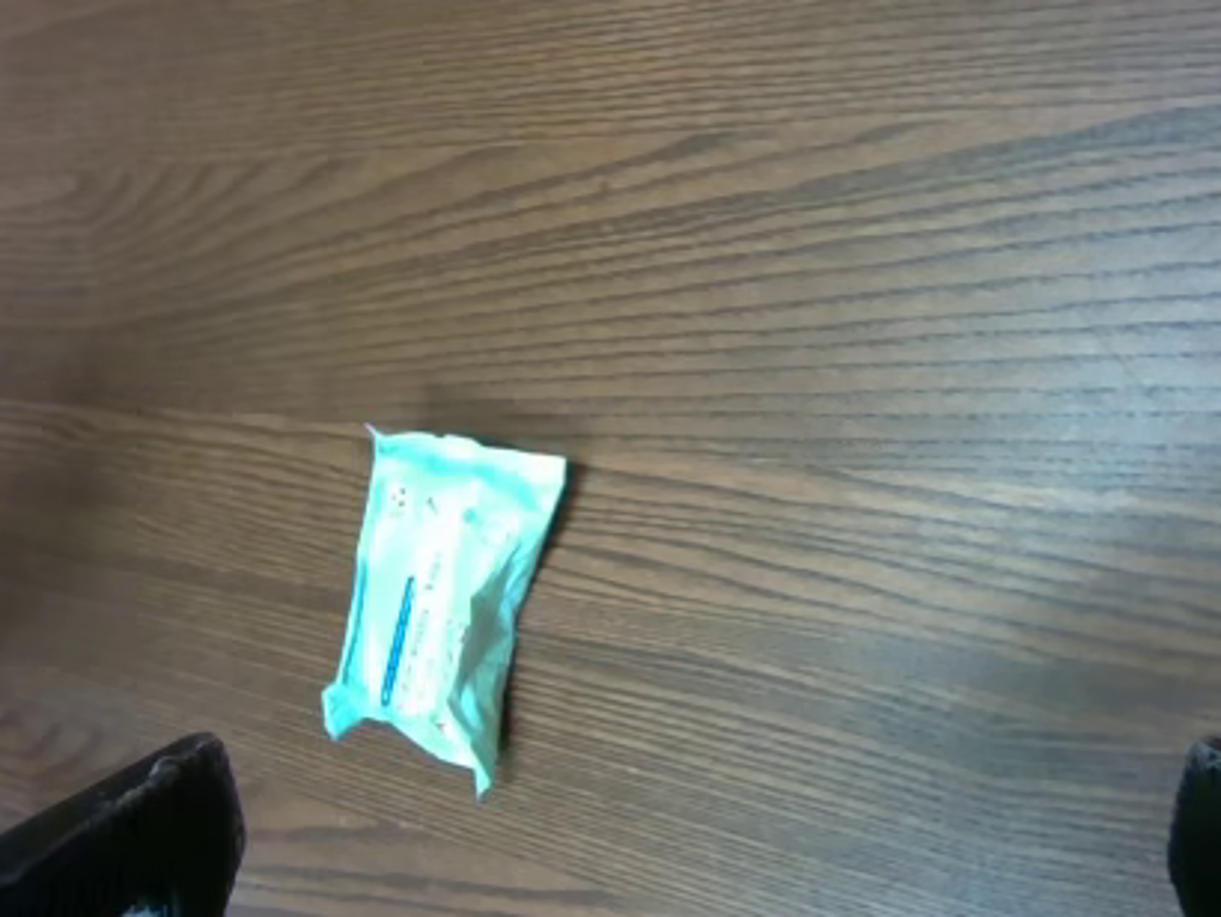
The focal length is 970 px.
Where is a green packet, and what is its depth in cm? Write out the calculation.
Location: (460, 504)
Opposite edges: (412, 740), (471, 442)
Apparent size = sqrt((471 - 412)^2 + (740 - 442)^2) = 304 px
Real size ≈ 11.6 cm
Depth = focal length * real size / apparent size = 970 * 11.6 / 304 = 37.0 cm
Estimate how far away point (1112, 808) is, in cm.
29.0
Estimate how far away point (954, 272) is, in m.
0.32
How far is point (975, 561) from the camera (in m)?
0.31
